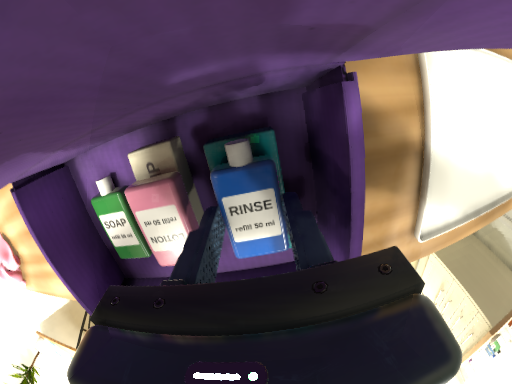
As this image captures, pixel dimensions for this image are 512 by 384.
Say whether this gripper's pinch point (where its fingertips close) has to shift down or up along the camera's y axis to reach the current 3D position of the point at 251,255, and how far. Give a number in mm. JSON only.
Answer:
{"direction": "down", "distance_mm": 36}

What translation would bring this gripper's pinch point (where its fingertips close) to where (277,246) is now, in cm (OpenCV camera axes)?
(1.9, 2.8, 0.7)

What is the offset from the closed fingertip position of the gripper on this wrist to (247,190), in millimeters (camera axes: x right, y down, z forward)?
(-3, -15, -11)

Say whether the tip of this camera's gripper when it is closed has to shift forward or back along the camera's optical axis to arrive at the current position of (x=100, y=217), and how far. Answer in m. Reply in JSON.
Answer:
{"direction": "forward", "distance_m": 0.020}

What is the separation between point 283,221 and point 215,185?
0.177ft

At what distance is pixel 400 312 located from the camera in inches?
1.50

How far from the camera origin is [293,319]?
0.047 m

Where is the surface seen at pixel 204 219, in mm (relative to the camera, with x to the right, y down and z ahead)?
(-33, 17, 133)

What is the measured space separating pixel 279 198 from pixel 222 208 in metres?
0.040

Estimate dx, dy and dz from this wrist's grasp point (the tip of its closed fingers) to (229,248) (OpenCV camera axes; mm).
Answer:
(-24, 43, 58)

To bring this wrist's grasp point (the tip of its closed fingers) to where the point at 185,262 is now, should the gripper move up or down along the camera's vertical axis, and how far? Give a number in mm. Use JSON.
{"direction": "down", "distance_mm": 20}

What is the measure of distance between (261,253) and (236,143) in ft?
0.280

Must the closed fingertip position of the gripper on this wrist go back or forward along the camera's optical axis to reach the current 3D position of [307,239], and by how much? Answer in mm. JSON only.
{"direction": "back", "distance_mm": 58}

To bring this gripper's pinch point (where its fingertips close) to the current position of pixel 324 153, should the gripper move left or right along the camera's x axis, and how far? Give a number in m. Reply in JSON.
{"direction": "right", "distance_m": 0.046}

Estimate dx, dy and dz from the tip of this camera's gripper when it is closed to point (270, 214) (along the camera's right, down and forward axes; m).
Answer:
(0.013, 0.002, -0.004)

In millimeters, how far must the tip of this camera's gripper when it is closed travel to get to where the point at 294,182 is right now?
51

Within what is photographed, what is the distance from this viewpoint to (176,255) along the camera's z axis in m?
0.158

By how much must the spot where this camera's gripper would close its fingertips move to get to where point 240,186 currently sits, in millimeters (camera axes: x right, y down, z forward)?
(-8, -18, -13)

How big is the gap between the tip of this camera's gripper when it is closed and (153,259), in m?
0.146

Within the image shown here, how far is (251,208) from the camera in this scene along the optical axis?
14.6cm
